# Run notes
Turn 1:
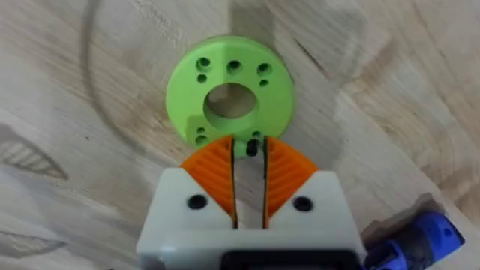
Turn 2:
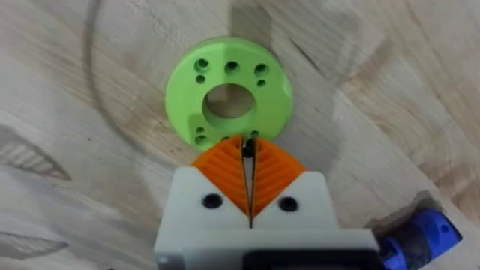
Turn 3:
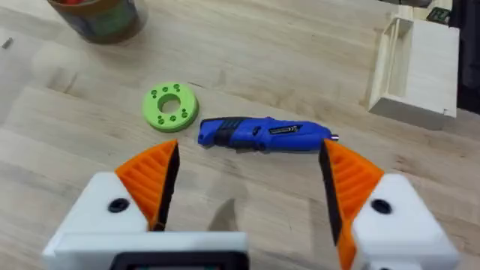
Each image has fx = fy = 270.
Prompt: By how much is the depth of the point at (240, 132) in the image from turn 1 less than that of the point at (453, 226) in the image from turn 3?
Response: 20.4 centimeters

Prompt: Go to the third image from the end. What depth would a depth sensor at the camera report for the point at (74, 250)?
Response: 29.7 centimeters

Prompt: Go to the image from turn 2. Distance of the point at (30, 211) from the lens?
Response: 26.6 centimeters

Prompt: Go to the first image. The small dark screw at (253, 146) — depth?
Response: 20.3 centimeters

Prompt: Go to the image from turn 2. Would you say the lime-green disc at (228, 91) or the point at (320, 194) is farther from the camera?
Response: the lime-green disc at (228, 91)

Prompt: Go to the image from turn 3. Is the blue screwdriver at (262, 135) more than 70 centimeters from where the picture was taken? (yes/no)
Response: no

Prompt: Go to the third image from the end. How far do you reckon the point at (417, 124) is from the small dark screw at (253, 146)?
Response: 13.6 centimeters

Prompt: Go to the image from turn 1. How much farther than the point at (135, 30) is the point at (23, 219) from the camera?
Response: 9.1 centimeters

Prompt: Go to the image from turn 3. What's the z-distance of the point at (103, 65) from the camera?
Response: 50.7 centimeters

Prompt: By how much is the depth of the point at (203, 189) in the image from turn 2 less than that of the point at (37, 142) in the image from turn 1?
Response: 7.1 centimeters

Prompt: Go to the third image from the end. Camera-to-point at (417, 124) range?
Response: 22.2 centimeters

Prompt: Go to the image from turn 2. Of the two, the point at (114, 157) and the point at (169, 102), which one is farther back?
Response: the point at (114, 157)

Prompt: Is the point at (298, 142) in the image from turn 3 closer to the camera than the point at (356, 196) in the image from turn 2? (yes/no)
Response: no

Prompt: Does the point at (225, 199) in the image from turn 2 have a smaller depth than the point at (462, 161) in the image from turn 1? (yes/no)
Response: yes

